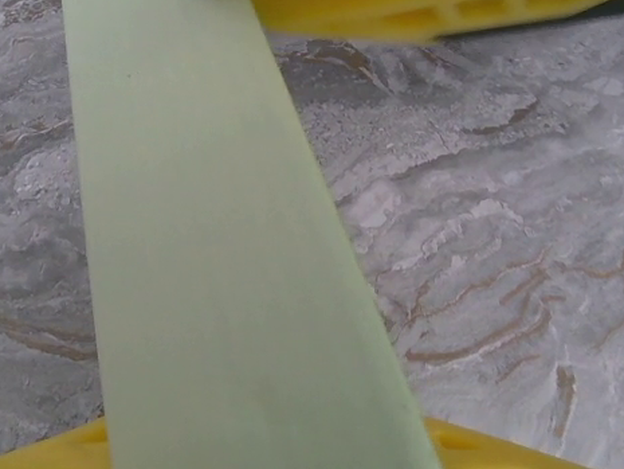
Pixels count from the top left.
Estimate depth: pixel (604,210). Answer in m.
Approximately 0.211 m.
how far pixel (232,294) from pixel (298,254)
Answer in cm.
Approximately 1.0 cm.
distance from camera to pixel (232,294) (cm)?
Approximately 6.7 cm.
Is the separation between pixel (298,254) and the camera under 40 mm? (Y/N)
N.
